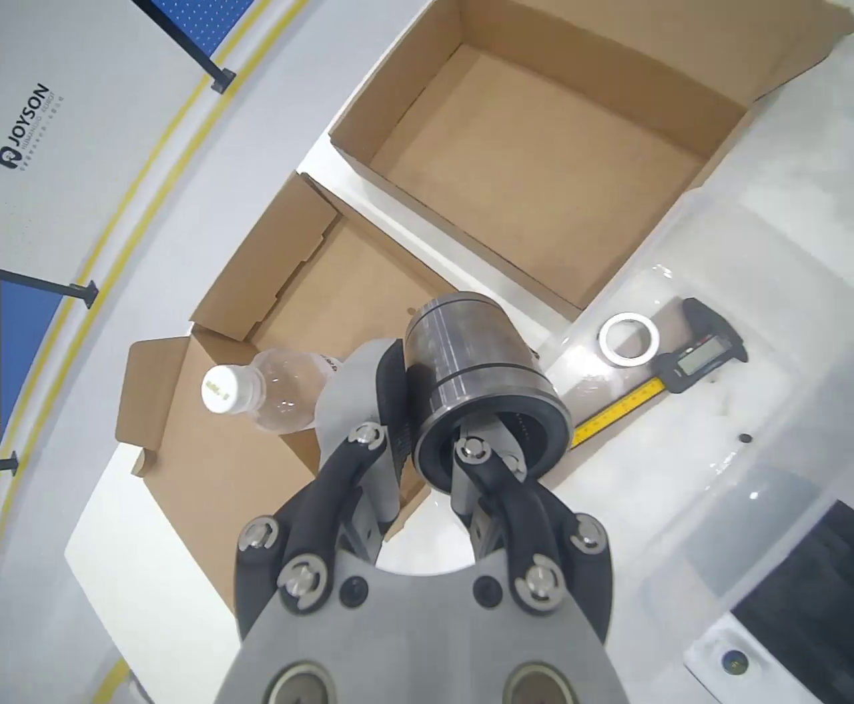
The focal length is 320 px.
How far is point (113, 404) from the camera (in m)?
1.678
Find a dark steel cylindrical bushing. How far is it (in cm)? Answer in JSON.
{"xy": [470, 363], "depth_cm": 10.9}
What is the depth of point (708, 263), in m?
0.280
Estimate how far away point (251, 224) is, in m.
1.482
